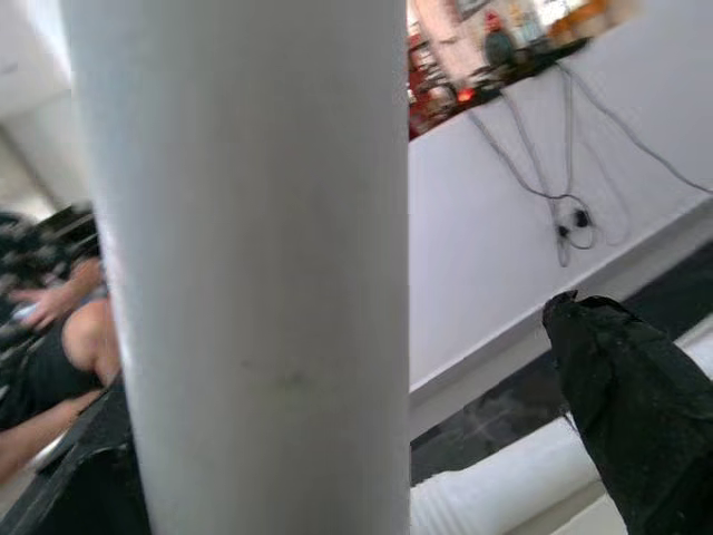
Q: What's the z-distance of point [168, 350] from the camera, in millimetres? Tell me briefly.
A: From the lens, point [168, 350] is about 54 millimetres away.
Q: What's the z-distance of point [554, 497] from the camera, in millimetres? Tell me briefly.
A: From the lens, point [554, 497] is about 233 millimetres away.
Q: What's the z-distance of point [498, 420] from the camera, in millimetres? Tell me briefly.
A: From the lens, point [498, 420] is about 387 millimetres away.
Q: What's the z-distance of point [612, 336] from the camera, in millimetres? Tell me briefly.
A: From the lens, point [612, 336] is about 79 millimetres away.
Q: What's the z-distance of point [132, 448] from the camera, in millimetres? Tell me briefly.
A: From the lens, point [132, 448] is about 60 millimetres away.
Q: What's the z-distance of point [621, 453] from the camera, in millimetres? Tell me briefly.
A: From the lens, point [621, 453] is about 71 millimetres away.
